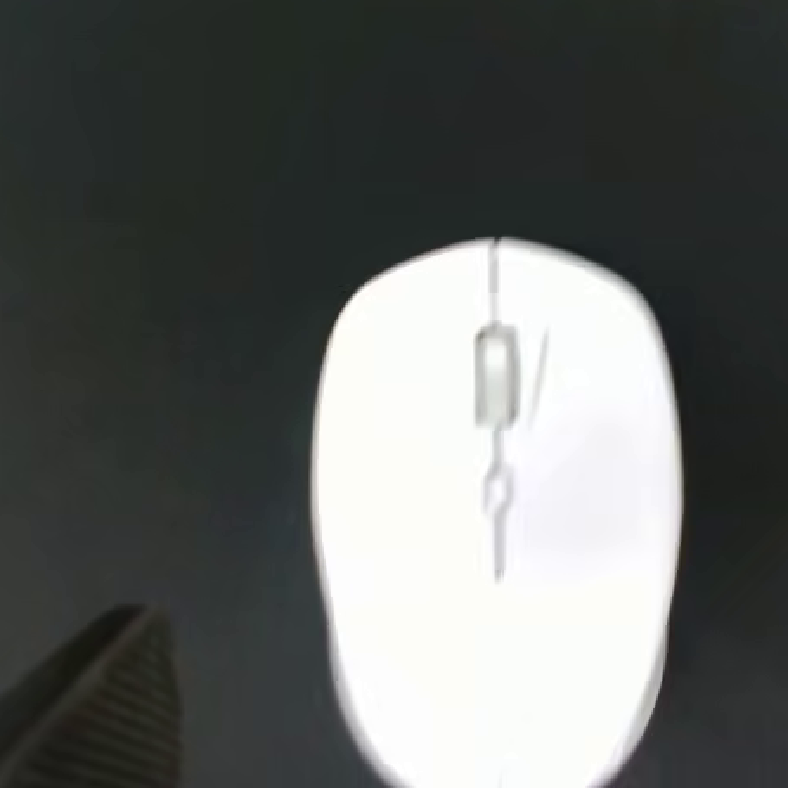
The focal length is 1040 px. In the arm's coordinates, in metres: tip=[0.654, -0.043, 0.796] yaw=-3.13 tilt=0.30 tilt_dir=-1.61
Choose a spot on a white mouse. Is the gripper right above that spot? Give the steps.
White mouse: at (499, 662)
Where the gripper would land: (488, 505)
Error right in the image: about 0.002 m
Error up in the image: about -0.031 m
Image right, in the arm's axes = (cos(yaw), sin(yaw)) = (cos(-3.13), sin(-3.13)) = (-1.000, -0.012)
Image up, in the arm's axes = (-sin(yaw), cos(yaw)) = (0.012, -1.000)
Move = error right * image right + error up * image up = 0.002 * (-1.000, -0.012) + (-0.031) * (0.012, -1.000) = (-0.002, 0.031) m
Goal = tip + move = (0.654, -0.043) + (-0.002, 0.031) = (0.652, -0.012) m
Distance to move = sqrt((-0.002)^2 + 0.031^2) = 0.031 m
Lined up (within 0.02 m)? 0.031 >= 0.02, so no
